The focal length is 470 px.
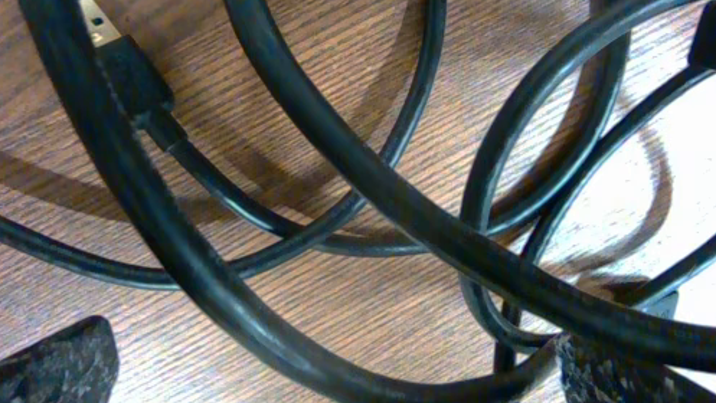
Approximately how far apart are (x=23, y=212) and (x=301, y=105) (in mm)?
101

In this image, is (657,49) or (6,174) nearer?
(6,174)

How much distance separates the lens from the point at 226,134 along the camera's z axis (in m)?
0.125

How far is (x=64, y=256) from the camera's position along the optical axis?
11.3 centimetres

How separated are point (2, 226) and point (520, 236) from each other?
0.142m

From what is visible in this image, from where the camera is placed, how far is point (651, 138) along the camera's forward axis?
0.149 m

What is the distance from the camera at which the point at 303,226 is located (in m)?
0.126

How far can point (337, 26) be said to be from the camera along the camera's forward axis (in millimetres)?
124

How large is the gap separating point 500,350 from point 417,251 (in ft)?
0.132

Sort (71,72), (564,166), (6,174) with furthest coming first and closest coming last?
(564,166) → (6,174) → (71,72)

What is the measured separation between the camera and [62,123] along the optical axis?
11.7cm

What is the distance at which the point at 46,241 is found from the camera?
0.112 meters

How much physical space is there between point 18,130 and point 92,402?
2.87 inches

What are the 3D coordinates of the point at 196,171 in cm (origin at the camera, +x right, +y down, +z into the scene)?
(-4.1, -0.8, 11.7)

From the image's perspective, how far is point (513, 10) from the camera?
13.2 cm

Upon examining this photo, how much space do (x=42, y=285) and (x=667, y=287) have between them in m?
0.190

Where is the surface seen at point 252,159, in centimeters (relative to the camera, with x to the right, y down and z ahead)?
(-2.9, -1.2, 12.8)

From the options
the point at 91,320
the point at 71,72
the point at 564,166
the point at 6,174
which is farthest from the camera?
the point at 564,166

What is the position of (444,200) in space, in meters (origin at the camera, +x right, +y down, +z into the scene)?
(0.026, 0.000, 0.141)

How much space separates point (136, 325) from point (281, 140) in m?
0.067

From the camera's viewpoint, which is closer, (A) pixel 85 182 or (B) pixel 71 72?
(B) pixel 71 72

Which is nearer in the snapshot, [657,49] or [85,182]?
[85,182]

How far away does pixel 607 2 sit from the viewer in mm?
134
